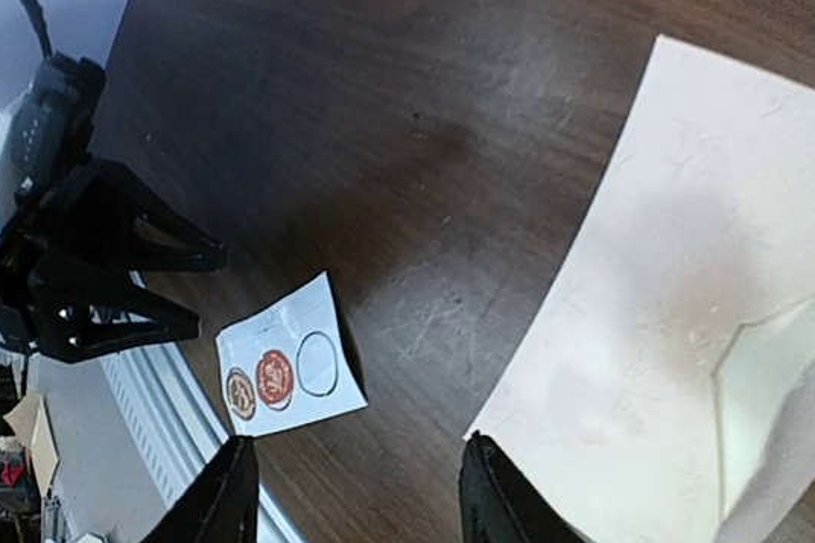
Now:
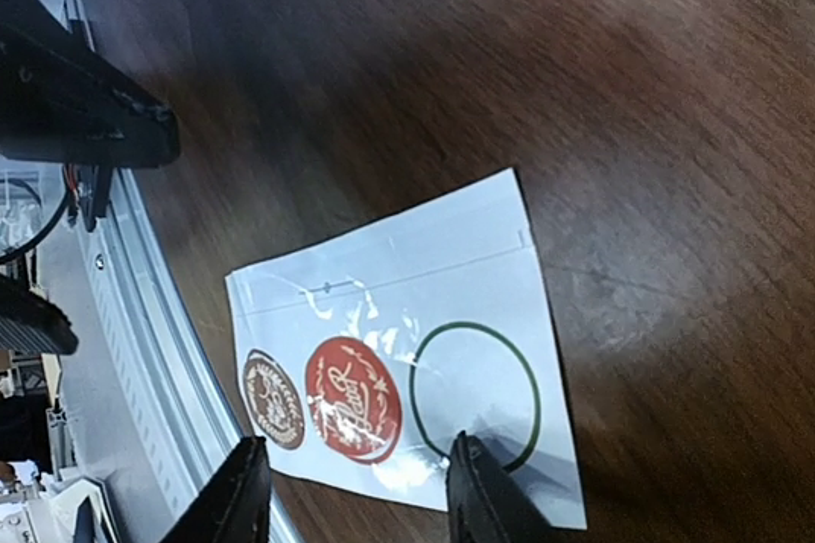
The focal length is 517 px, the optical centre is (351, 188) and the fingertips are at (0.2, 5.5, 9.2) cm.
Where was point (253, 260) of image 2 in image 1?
[230, 323]
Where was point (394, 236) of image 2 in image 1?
[290, 301]
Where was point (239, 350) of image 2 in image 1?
[223, 373]
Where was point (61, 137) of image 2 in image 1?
[159, 258]
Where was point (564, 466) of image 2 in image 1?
[349, 383]
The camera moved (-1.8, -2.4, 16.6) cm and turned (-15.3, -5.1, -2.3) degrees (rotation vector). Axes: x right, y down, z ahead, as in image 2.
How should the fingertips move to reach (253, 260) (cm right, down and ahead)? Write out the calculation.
Match in image 1: (230, 323)
Lens distortion: too large to triangulate
Depth ≈ 15.5 cm
Right of the camera = (x - centre x) × depth / focal length = (253 - 351) × 15.5 / 517 = -2.9 cm
Down from the camera = (y - centre y) × depth / focal length = (260 - 188) × 15.5 / 517 = 2.2 cm
Offset = (right, down, depth) - fingertips = (-2.9, 2.2, 15.5) - (0.2, 5.5, 9.2) = (-3.1, -3.3, 6.3) cm
If I closed now, would that point be between the fingertips? no
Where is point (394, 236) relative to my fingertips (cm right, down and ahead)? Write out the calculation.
Match in image 1: (290, 301)
Lens distortion: small
Corrected for the turn = (290, 301) rotated by (15.3, 5.1, 2.3) degrees = (336, 159)
Shift in y = 159 - 236 = -77 px
Pixels from centre = 159 - 188 = -29 px
Depth = (focal length × move down - pixels from centre × move ahead) / shift = (517 × (-2.4) - (-29) × 16.6) / (-77) = (-1240.8 - (-481.4)) / (-77) = -759.4 / (-77) = 9.9 cm
Right of the camera = (x - centre x) × depth / focal length = (394 - 351) × 9.9 / 517 = 0.8 cm
Down from the camera = (y - centre y) × depth / focal length = (236 - 188) × 9.9 / 517 = 0.9 cm
Offset = (right, down, depth) - fingertips = (0.8, 0.9, 9.9) - (0.2, 5.5, 9.2) = (0.6, -4.6, 0.7) cm
If I closed now, would that point be between the fingertips? no
